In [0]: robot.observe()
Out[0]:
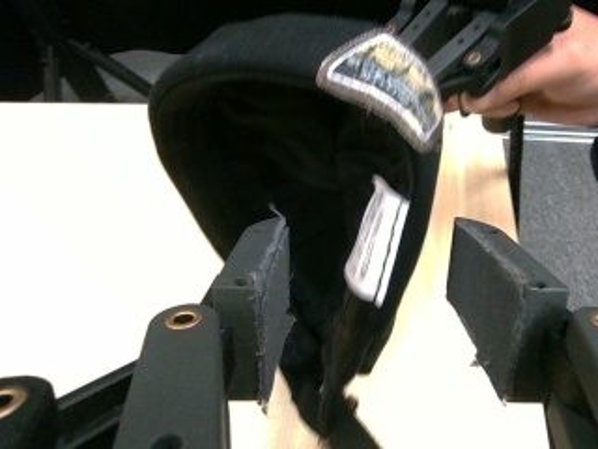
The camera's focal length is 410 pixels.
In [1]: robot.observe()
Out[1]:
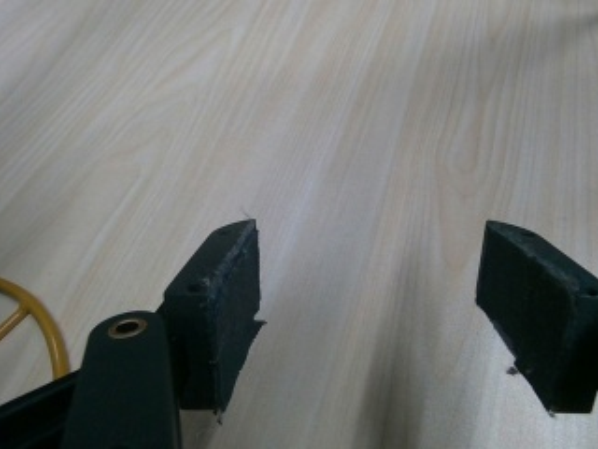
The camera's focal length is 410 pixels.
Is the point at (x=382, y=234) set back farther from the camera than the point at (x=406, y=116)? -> no
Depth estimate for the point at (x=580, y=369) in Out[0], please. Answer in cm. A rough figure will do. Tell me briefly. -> About 6 cm.
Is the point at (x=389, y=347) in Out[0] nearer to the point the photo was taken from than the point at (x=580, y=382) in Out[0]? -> no
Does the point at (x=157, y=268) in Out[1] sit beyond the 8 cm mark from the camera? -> yes
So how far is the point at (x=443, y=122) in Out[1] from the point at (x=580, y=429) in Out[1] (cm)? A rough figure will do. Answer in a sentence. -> It's about 14 cm.
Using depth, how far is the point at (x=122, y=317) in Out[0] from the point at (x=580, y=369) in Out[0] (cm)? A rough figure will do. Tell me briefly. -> Around 31 cm, point to point.
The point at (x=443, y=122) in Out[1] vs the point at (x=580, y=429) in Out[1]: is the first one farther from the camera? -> yes
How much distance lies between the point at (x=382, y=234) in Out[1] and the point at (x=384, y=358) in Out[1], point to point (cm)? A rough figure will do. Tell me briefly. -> Around 5 cm, point to point.
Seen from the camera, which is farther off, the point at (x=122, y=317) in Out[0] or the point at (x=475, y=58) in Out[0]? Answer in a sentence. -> The point at (x=122, y=317) in Out[0] is further.
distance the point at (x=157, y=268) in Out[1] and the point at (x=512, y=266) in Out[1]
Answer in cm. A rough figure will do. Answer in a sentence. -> My estimate is 15 cm.
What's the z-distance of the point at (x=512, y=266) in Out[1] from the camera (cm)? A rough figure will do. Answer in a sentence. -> The camera is 9 cm from the point at (x=512, y=266) in Out[1].
